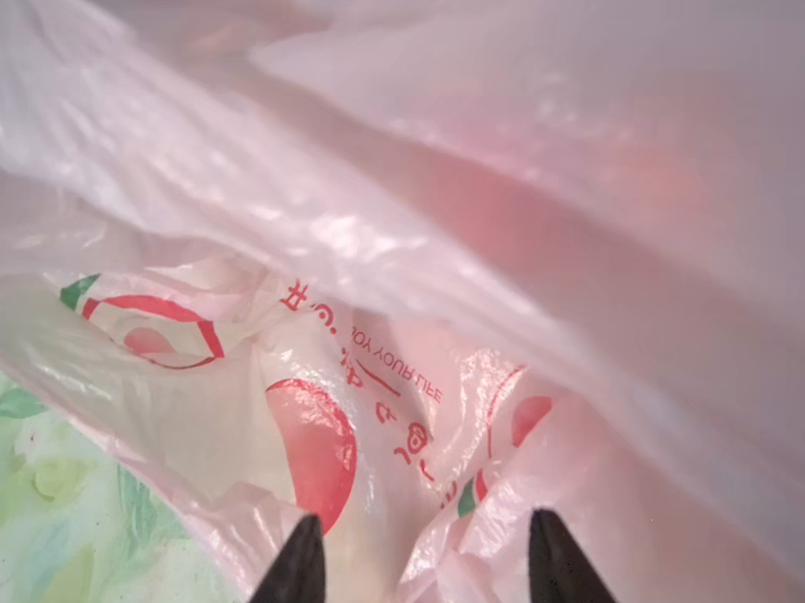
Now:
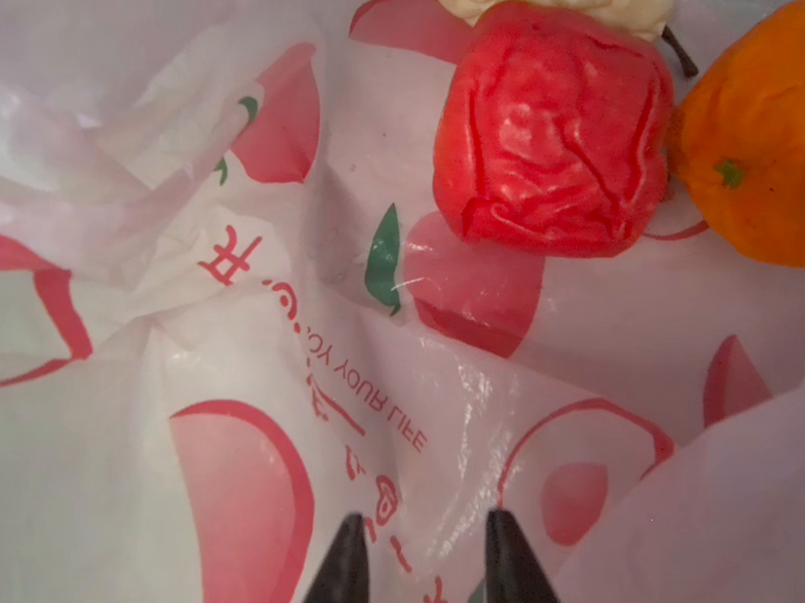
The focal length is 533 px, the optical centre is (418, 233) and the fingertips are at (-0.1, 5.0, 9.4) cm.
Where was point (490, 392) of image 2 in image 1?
[477, 359]
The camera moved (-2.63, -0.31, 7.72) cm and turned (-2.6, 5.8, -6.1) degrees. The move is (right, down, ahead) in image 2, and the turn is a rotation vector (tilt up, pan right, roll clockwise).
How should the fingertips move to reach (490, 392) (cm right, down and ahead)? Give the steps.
In image 1: (477, 359)
Lens distortion: small
Without the rotation = (477, 359) rotated by (2.6, -5.8, 6.1) degrees = (410, 336)
Shift in x = 410 − 490 = -80 px
Pixels from centre = 410 − 418 = -8 px
Depth = (focal length × move right − pixels from centre × move ahead) / shift = (533 × (-2.63) − (-8) × 7.72) / (-80) = (-1401.79 − (-61.76)) / (-80) = -1340.03 / (-80) = 16.8 cm
Right of the camera ≈ 2.3 cm
Down from the camera ≈ 4.7 cm
Offset = (right, down, depth) − fingertips = (2.3, 4.7, 16.8) − (-0.1, 5.0, 9.4) = (2.4, -0.3, 7.4) cm
Would the fingertips close on that exact spot? no
